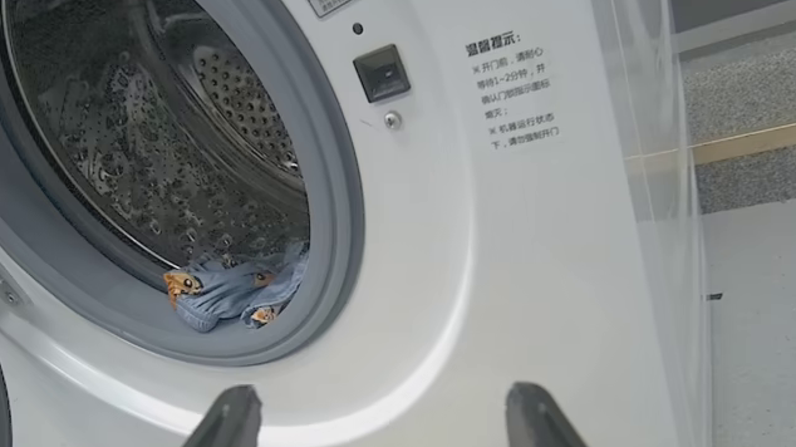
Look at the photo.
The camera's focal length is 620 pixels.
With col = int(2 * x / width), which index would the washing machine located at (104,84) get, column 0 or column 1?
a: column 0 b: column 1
a
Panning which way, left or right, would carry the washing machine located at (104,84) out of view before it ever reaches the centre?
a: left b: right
b
